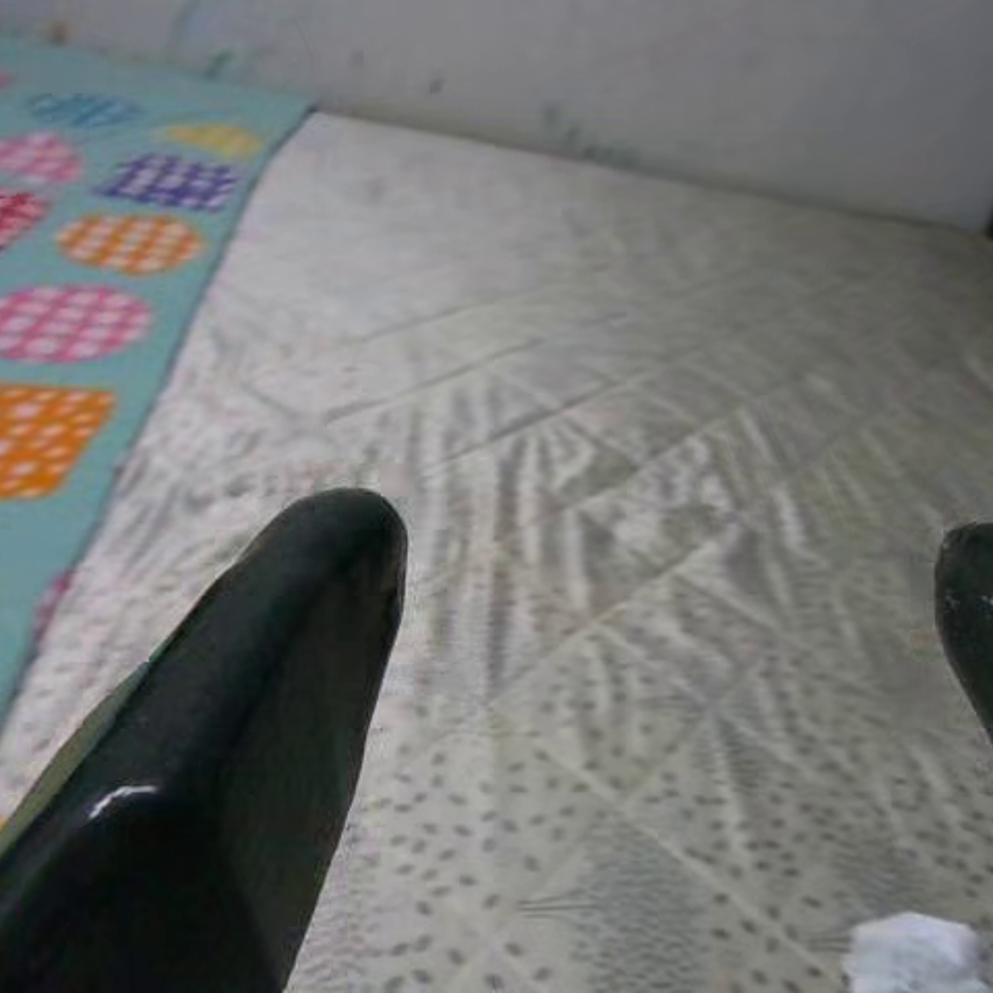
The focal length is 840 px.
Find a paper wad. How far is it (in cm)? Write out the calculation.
Position in the image: (913, 954)
Edge pixels: (847, 952), (981, 952)
Apparent size = 981 - 847 = 134 px
Physical size ≈ 6.8 cm
Depth = focal length × physical size / apparent size = 840 × 6.8 / 134 = 42.6 cm
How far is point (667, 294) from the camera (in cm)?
102.1
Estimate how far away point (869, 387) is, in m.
0.952
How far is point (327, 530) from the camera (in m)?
0.085
